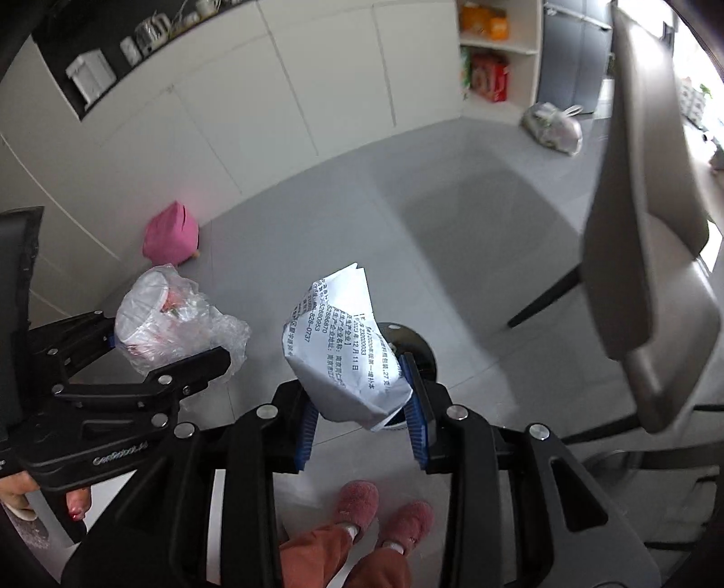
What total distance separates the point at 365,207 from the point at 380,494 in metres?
1.030

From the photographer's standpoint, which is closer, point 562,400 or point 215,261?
point 562,400

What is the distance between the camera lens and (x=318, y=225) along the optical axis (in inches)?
43.60

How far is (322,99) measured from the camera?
40.83 inches

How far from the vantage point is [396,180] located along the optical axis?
1.152 meters

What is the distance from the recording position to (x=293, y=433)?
73 millimetres

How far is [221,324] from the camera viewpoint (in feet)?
0.480

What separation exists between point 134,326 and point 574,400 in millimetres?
968

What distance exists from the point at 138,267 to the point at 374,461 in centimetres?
164.8

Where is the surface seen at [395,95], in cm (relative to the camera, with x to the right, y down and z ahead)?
(17.0, -98.0, 113.5)

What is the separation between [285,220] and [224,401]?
78.0 cm

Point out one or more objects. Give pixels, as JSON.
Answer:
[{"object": "chair", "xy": [652, 253]}]

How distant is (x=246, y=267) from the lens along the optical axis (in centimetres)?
108.5

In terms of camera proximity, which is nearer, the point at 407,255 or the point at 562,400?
the point at 562,400

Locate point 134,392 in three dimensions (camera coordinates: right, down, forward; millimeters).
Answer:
(-91, 40, 78)

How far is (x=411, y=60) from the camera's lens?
3.215ft

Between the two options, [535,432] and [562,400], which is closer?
[535,432]

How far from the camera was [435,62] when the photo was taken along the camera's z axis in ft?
3.321
